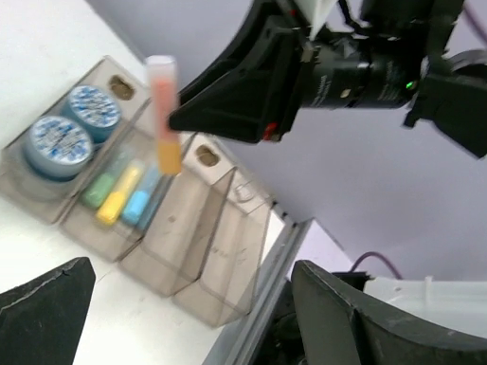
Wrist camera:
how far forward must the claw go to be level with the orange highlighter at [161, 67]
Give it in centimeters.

19.0cm

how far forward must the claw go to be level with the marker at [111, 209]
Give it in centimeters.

21.1cm

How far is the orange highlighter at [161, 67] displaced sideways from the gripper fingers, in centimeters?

2.9cm to the left

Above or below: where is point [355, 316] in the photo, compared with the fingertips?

below

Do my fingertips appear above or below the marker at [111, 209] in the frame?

below

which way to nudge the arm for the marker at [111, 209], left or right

left

